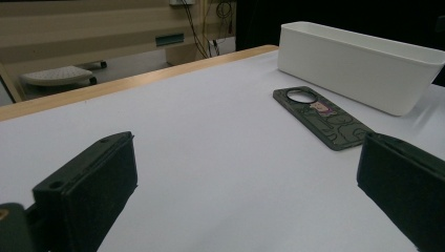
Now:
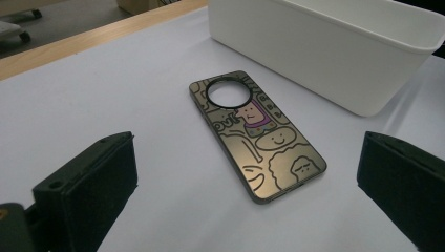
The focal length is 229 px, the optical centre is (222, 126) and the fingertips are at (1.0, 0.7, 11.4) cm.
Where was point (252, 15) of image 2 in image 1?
[315, 51]
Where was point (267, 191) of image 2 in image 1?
[339, 141]
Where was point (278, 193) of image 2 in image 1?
[348, 144]
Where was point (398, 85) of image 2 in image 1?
[420, 90]
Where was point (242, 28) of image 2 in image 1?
[306, 60]
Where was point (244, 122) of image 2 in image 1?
[316, 110]
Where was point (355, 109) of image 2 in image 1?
[389, 110]
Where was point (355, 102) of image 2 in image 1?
[390, 105]
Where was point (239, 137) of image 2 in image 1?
[315, 116]
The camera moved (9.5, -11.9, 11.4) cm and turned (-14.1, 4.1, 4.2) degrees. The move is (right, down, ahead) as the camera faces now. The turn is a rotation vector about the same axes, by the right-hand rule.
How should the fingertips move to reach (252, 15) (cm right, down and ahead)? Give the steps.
In image 1: (315, 51)
Lens distortion: small
Without the rotation = (315, 51) rotated by (14.1, -4.1, -4.2) degrees = (298, -22)
Shift in x = 298 - 252 = 46 px
Pixels from centre = 298 - 222 = 76 px
Depth = (focal length * move right - pixels from centre * move ahead) / shift = (229 * 9.5 - 76 * 11.4) / 46 = (2175.5 - 866.4) / 46 = 1309.1 / 46 = 28.5 cm
Right of the camera = (x - centre x) * depth / focal length = (252 - 222) * 28.5 / 229 = 3.7 cm
Down from the camera = (y - centre y) * depth / focal length = (15 - 126) * 28.5 / 229 = -13.8 cm
From the fingertips = (right, down, depth) - fingertips = (3.7, -13.8, 28.5) - (1.0, 0.7, 11.4) = (2.7, -14.5, 17.1) cm
Would closing now pinch that exact spot? no
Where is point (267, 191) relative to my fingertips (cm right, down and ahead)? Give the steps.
In image 1: (339, 141)
Lens distortion: small
Without the rotation = (339, 141) rotated by (14.1, -4.1, -4.2) degrees = (320, 77)
Shift in y = 77 - 191 = -114 px
Pixels from centre = 77 - 126 = -49 px
Depth = (focal length * move down - pixels from centre * move ahead) / shift = (229 * (-11.9) - (-49) * 11.4) / (-114) = (-2725.1 - (-558.6)) / (-114) = -2166.5 / (-114) = 19.0 cm
Right of the camera = (x - centre x) * depth / focal length = (267 - 222) * 19.0 / 229 = 3.7 cm
Down from the camera = (y - centre y) * depth / focal length = (191 - 126) * 19.0 / 229 = 5.4 cm
From the fingertips = (right, down, depth) - fingertips = (3.7, 5.4, 19.0) - (1.0, 0.7, 11.4) = (2.7, 4.7, 7.6) cm
Would closing now pinch that exact spot? no
